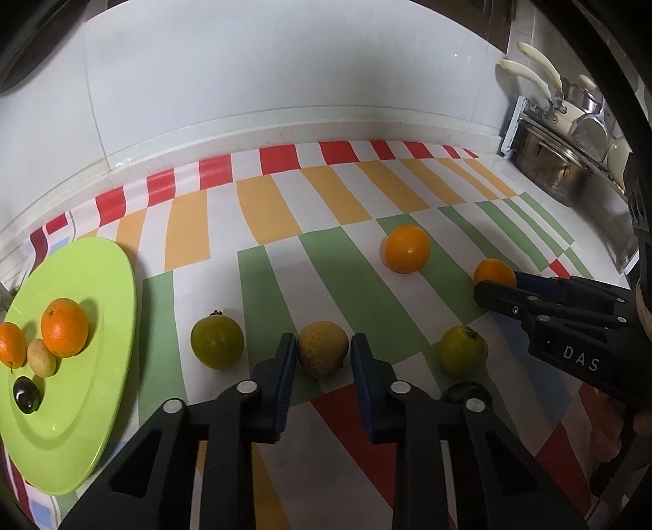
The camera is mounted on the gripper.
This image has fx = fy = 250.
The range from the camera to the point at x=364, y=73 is 24.0 cm.
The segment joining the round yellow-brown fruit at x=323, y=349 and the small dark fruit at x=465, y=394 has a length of 7.3 cm.
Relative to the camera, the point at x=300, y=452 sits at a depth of 9.6 cm.
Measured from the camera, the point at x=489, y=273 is 14.8 cm away.
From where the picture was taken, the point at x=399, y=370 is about 12.6 cm away.
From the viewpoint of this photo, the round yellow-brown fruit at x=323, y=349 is 11.0 cm away.
